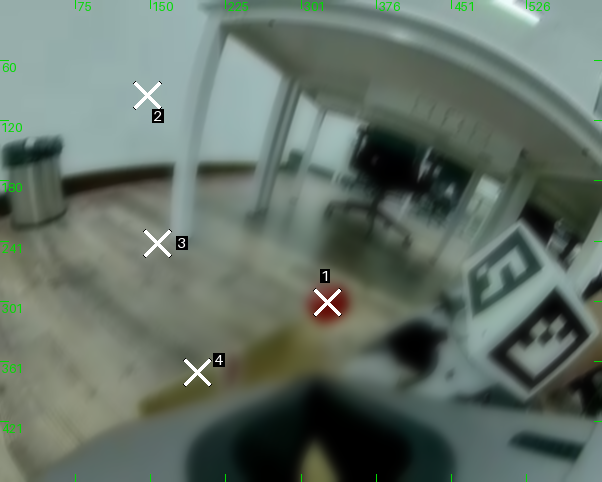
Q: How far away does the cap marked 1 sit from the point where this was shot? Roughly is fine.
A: 15 centimeters
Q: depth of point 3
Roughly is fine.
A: 68 centimeters
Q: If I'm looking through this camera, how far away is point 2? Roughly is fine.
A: 97 centimeters
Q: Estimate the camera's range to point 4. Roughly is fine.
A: 22 centimeters
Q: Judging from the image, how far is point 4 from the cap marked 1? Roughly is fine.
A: 19 centimeters
